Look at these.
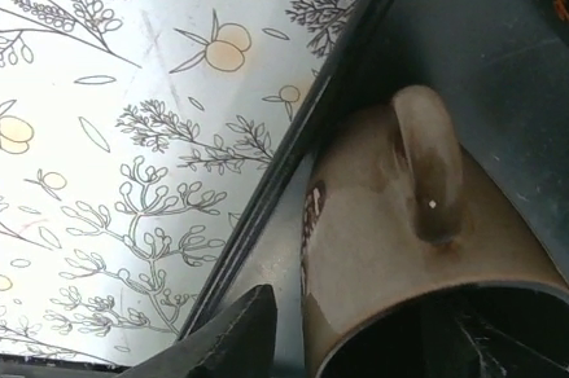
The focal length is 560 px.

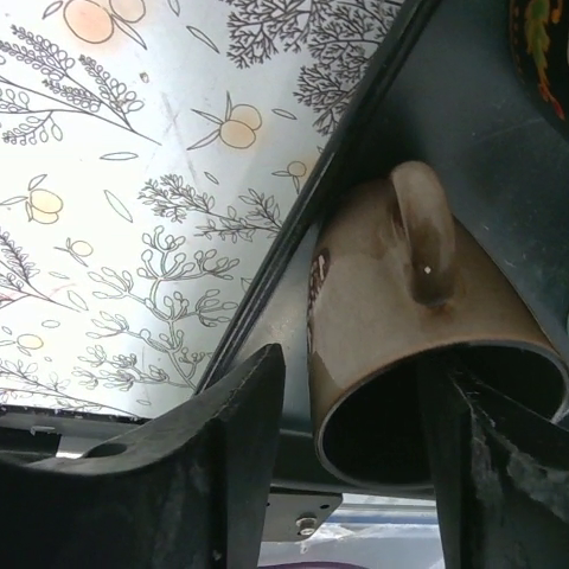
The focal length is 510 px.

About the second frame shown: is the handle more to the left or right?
right
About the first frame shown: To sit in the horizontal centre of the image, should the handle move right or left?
left
